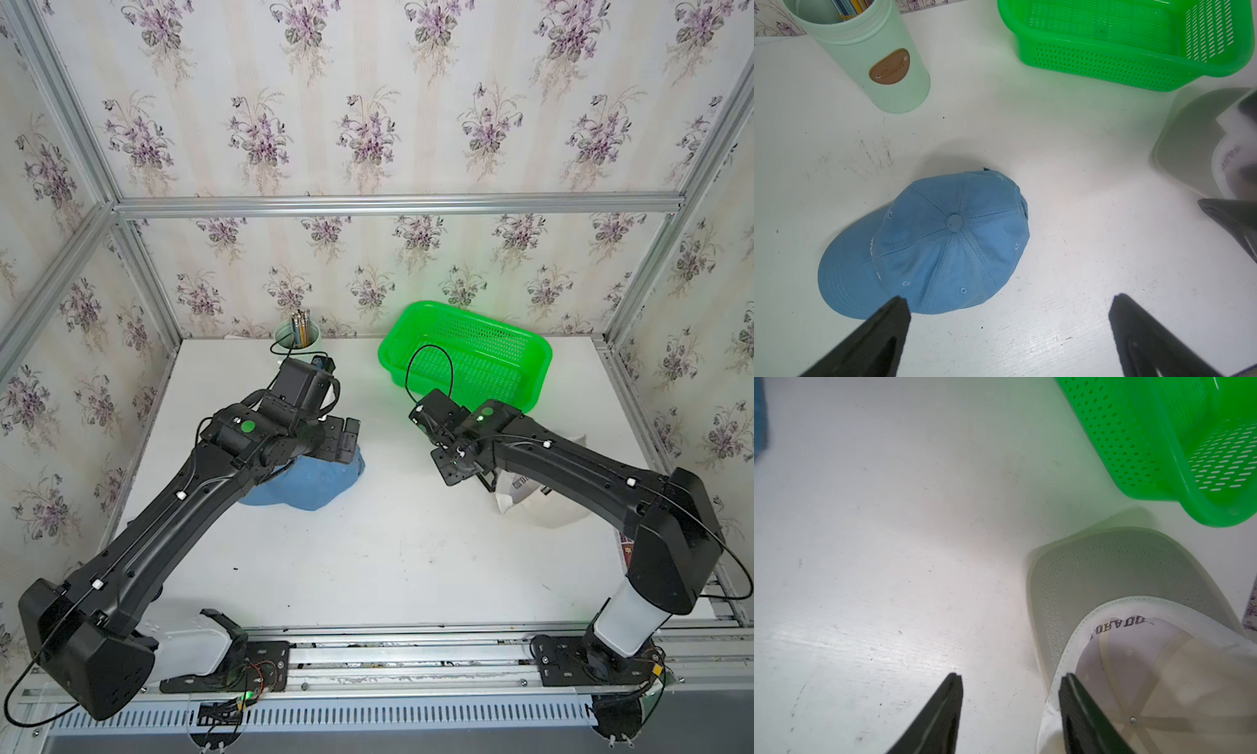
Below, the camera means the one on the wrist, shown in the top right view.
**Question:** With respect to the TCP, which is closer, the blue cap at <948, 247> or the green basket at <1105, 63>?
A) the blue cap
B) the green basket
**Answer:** A)

